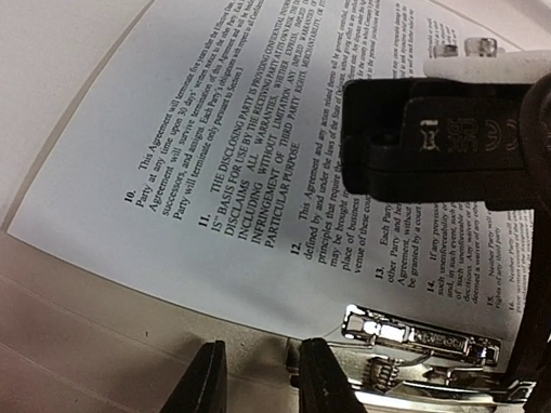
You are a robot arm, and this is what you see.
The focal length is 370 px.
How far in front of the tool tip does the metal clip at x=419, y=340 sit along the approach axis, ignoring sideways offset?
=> It's 0.5 inches.
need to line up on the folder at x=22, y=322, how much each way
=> 2.9 inches left and 0.2 inches up in the gripper's frame.
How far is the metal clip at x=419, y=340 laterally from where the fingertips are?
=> 2.1 inches right, approximately.
